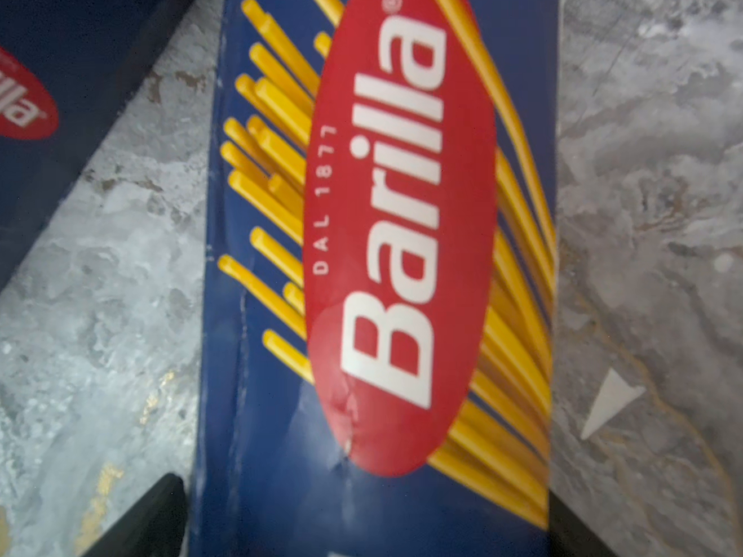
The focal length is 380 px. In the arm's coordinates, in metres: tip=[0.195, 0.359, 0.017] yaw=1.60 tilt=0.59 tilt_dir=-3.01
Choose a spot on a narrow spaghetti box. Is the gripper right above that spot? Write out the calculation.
Narrow spaghetti box: at (371, 485)
Going straight down, the gripper lands at: (334, 493)
Error right in the image ≈ 0.008 m
Error up in the image ≈ 0.015 m
Image right, in the arm's axes = (cos(yaw), sin(yaw)) = (cos(1.60), sin(1.60)) = (-0.029, 1.000)
Image up, in the arm's axes = (-sin(yaw), cos(yaw)) = (-1.000, -0.029)
Move = error right × image right + error up × image up = 0.008 × (-0.029, 1.000) + 0.015 × (-1.000, -0.029) = (-0.015, 0.008) m
New position = tip + move = (0.195, 0.359) + (-0.015, 0.008) = (0.180, 0.367) m
Length of the move = √((-0.015)² + 0.008²) = 0.017 m
Lined up (within 0.02 m)? 0.017 < 0.02, so yes
